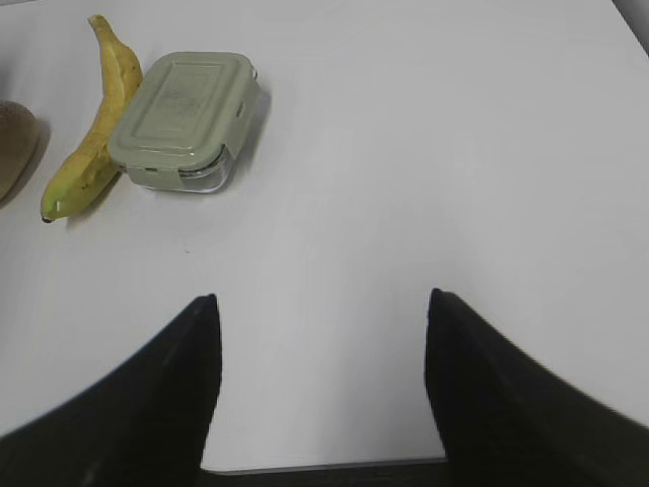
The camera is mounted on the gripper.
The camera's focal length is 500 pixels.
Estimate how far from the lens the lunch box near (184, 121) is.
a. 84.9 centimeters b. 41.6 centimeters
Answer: b.
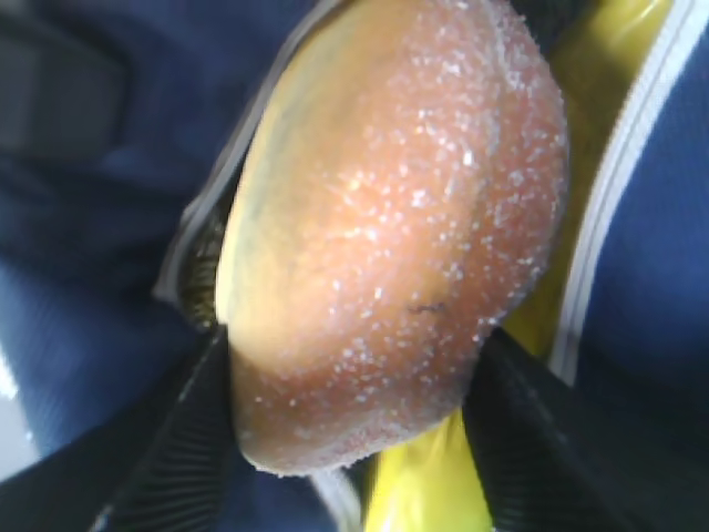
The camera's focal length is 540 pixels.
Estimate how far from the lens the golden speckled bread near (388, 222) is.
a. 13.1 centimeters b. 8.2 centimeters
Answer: b.
